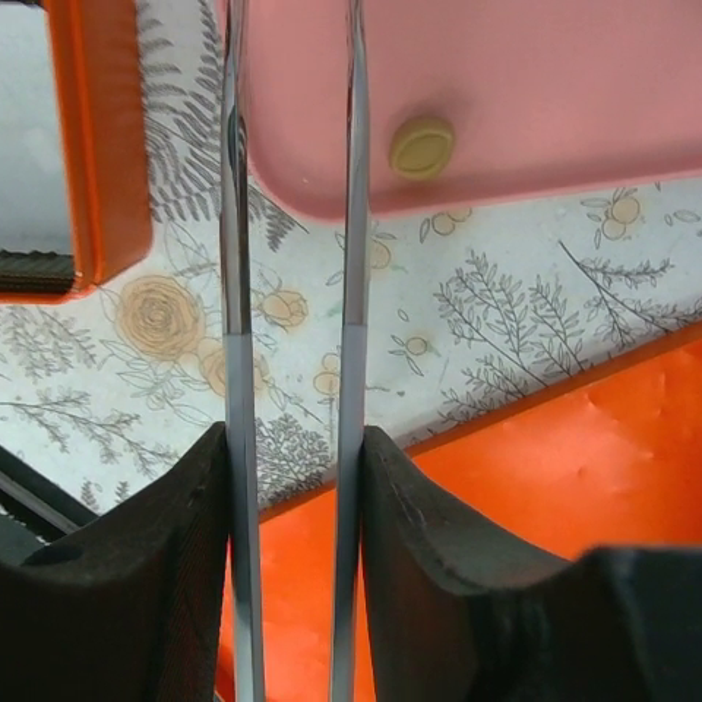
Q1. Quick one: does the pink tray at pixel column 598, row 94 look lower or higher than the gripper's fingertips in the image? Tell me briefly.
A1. The pink tray at pixel column 598, row 94 is higher in the image.

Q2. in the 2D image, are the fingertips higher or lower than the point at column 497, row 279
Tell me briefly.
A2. In the 2D image, the fingertips appear lower than the point at column 497, row 279.

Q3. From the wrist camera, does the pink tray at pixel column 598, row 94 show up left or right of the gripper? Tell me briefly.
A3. Right.

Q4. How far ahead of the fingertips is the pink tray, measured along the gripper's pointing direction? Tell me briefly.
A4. Estimated 5.1 in.

